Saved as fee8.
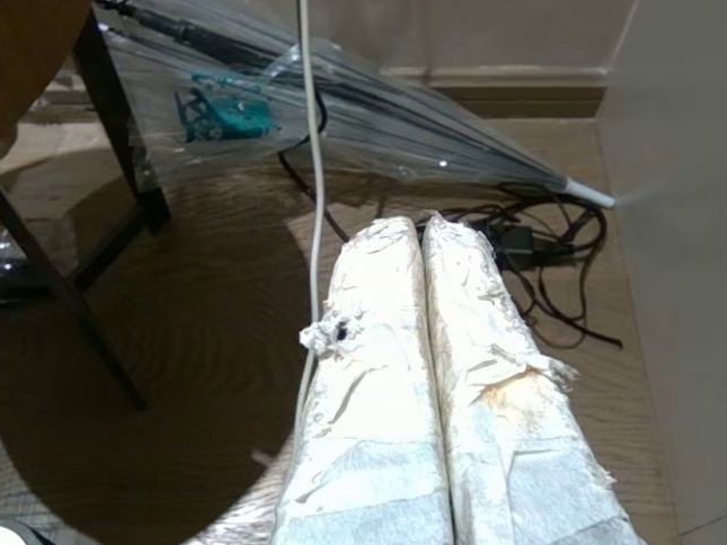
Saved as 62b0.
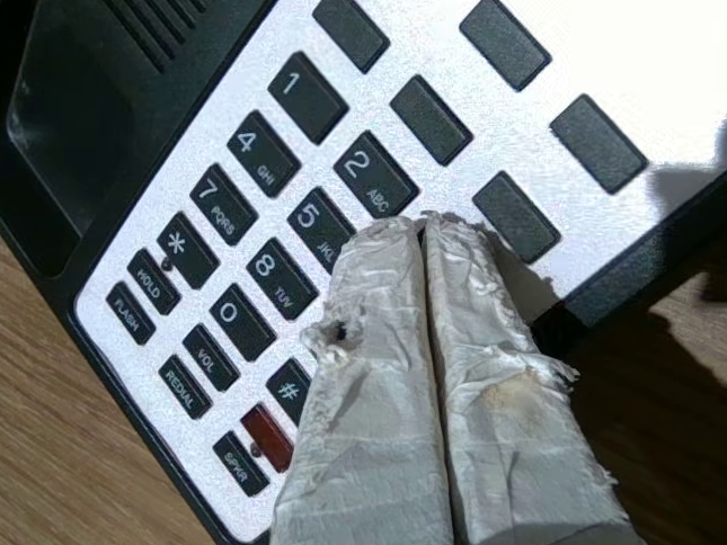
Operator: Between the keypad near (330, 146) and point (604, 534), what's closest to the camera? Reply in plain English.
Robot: point (604, 534)
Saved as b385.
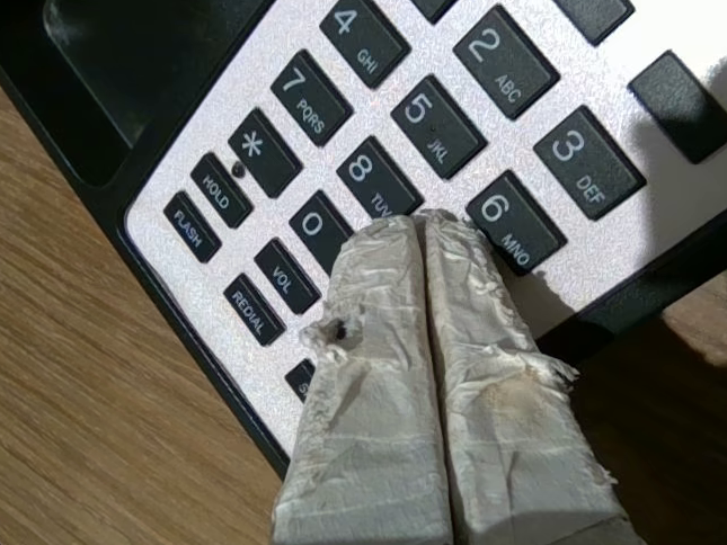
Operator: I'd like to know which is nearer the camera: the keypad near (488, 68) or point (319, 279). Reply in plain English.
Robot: Closer: the keypad near (488, 68)
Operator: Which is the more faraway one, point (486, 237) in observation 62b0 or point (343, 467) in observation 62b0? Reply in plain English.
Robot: Probably point (486, 237) in observation 62b0.
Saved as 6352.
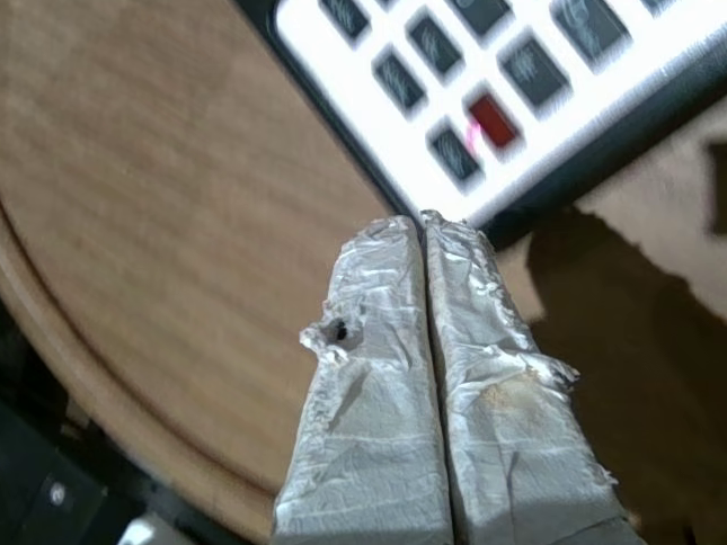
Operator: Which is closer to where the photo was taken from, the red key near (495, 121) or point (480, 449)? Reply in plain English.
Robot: That would be point (480, 449).
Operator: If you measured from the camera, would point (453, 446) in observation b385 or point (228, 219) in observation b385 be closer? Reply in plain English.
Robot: It looks like point (453, 446) in observation b385 is nearer.
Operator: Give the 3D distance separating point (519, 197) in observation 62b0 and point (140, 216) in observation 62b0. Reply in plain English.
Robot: Close to 3 inches.
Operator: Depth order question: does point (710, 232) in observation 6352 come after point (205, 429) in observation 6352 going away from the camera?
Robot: no
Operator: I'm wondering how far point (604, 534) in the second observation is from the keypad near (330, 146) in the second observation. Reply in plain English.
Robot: Around 3 inches, point to point.
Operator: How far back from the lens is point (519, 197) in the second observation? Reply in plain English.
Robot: Point (519, 197) in the second observation sits about 5 inches away.
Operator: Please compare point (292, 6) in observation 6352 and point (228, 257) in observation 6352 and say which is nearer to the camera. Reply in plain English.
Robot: Point (292, 6) in observation 6352, I think.
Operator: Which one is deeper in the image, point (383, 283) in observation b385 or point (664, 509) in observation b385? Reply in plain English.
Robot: Point (664, 509) in observation b385 is the more distant one.
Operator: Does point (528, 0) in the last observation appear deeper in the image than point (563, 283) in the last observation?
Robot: no
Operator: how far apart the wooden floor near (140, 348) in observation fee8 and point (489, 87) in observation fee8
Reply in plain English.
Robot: They're about 19 inches apart.
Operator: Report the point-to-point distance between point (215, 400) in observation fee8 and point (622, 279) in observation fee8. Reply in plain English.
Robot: Just about 17 inches.
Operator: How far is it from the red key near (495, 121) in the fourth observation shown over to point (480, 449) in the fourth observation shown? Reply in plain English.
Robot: Close to 4 inches.
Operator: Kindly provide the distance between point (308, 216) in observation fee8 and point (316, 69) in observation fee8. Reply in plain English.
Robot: My estimate is 7 inches.
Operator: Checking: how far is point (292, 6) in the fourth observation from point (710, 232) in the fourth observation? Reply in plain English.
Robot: It comes to 5 inches.
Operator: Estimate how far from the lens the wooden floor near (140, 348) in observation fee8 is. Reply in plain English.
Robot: The camera is 30 inches from the wooden floor near (140, 348) in observation fee8.
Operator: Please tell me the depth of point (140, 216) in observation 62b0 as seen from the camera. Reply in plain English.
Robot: About 6 inches.
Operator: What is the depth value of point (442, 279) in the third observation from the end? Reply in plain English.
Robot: Approximately 4 inches.
